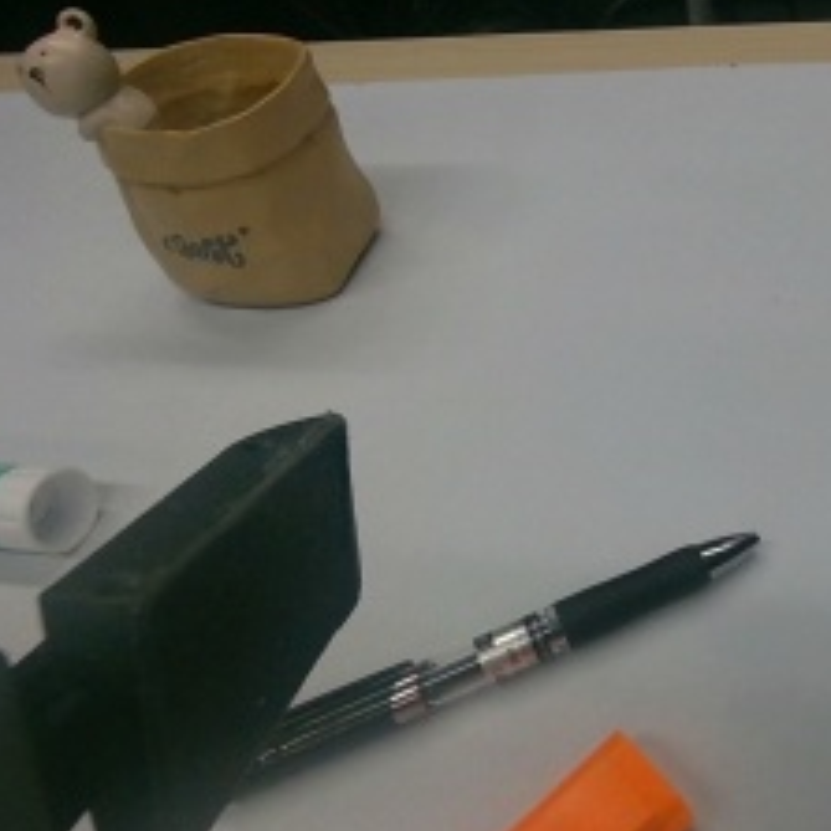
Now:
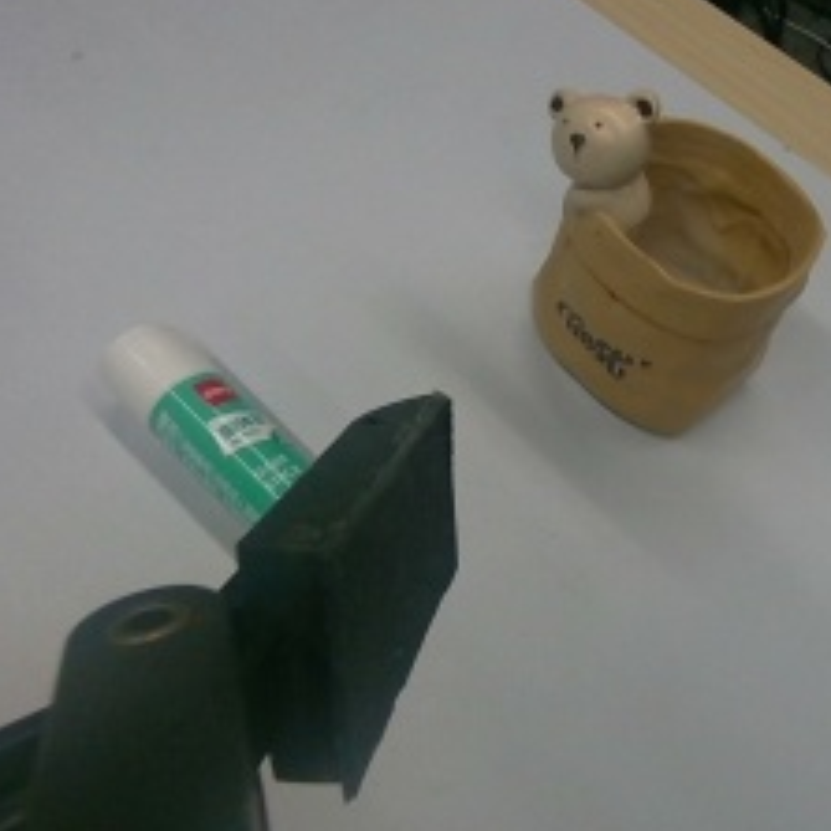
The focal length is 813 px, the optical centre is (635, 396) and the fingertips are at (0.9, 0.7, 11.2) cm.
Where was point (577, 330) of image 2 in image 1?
[187, 250]
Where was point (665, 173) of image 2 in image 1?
[192, 102]
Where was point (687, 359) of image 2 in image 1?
[267, 201]
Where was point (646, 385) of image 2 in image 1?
[265, 255]
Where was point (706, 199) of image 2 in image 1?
[232, 98]
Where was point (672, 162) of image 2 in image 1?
[191, 90]
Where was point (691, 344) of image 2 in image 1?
[255, 182]
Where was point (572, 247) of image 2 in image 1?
[124, 180]
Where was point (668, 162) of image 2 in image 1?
[189, 91]
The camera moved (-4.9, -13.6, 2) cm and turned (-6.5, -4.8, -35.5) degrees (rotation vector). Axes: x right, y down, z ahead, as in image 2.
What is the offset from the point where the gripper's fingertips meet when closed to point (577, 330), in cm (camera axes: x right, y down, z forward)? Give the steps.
Same point in image 1: (187, 250)
Lens distortion: small
Corrected for the turn = (187, 250) rotated by (6.5, 4.8, 35.5) degrees = (445, -53)
Shift in y = -53 - 330 = -383 px
Pixels from centre = -53 - 396 = -449 px
Depth = (focal length * move down - pixels from centre * move ahead) / shift = (813 * (-13.6) - (-449) * 2) / (-383) = (-11056.8 - (-898)) / (-383) = -10158.8 / (-383) = 26.5 cm
Right of the camera = (x - centre x) * depth / focal length = (577 - 635) * 26.5 / 813 = -1.9 cm
Down from the camera = (y - centre y) * depth / focal length = (330 - 396) * 26.5 / 813 = -2.2 cm
From the fingertips = (right, down, depth) - fingertips = (-1.9, -2.2, 26.5) - (0.9, 0.7, 11.2) = (-2.8, -2.9, 15.3) cm
Between the fingers? no
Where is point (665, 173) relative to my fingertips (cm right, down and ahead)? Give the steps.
Same point in image 1: (192, 102)
Lens distortion: small
Corrected for the turn = (192, 102) rotated by (6.5, 4.8, 35.5) degrees = (532, -185)
Shift in y = -185 - 173 = -358 px
Pixels from centre = -185 - 396 = -581 px
Depth = (focal length * move down - pixels from centre * move ahead) / shift = (813 * (-13.6) - (-581) * 2) / (-358) = (-11056.8 - (-1162)) / (-358) = -9894.8 / (-358) = 27.6 cm
Right of the camera = (x - centre x) * depth / focal length = (665 - 635) * 27.6 / 813 = 1.0 cm
Down from the camera = (y - centre y) * depth / focal length = (173 - 396) * 27.6 / 813 = -7.6 cm
From the fingertips = (right, down, depth) - fingertips = (1.0, -7.6, 27.6) - (0.9, 0.7, 11.2) = (0.1, -8.3, 16.4) cm
Between the fingers? no
